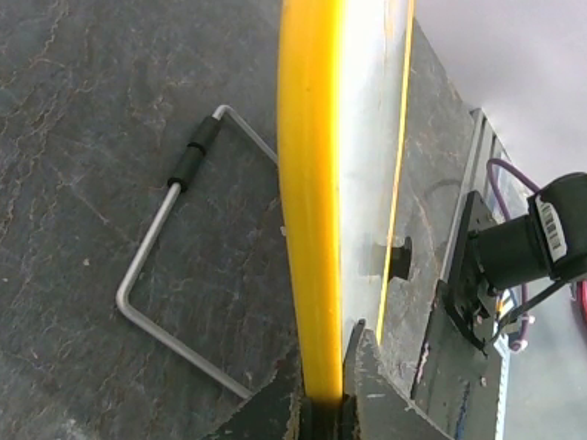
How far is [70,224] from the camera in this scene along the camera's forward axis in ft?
0.801

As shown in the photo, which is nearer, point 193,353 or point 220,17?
point 193,353

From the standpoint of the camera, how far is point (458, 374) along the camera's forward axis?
45.7 cm

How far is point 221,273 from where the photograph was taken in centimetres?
29.8

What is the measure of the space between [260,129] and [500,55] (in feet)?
1.652

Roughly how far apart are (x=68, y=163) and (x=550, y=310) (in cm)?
64.4

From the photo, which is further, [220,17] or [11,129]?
[220,17]

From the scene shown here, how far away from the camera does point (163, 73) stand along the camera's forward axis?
0.323 metres

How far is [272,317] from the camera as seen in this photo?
314 mm

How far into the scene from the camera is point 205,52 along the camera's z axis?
0.359m

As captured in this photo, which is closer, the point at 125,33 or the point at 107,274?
the point at 107,274

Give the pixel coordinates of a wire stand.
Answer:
(150, 242)

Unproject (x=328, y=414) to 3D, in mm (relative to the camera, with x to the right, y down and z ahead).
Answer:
(6, 34, 98)

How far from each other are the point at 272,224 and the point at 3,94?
15.4 cm

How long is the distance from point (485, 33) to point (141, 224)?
24.23 inches

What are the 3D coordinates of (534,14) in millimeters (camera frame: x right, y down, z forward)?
(297, -253, 713)

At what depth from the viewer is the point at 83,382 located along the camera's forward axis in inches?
8.71

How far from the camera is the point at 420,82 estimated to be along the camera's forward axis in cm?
63.9
